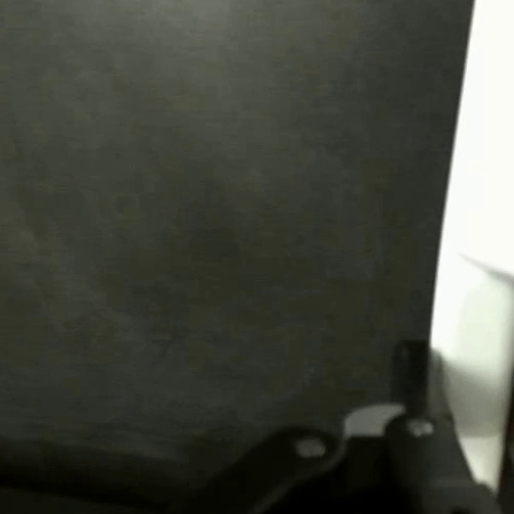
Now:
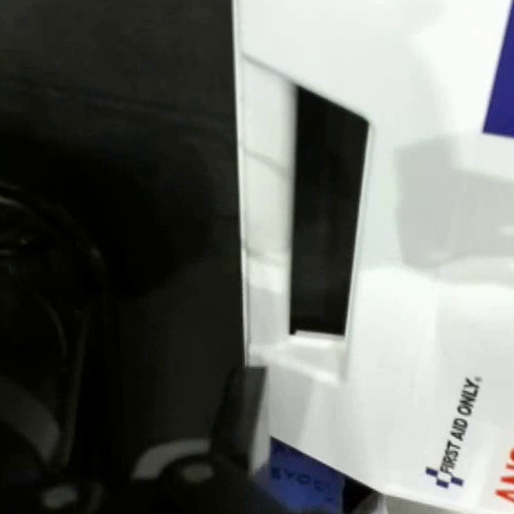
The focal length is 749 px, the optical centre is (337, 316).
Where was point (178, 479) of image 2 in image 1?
on the gripper
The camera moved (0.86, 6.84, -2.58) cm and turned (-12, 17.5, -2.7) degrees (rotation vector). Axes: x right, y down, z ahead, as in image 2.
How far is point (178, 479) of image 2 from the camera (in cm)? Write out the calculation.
Same point in image 1: it moves with the camera, so can't triangulate
Depth by eye ≈ 11.1 cm
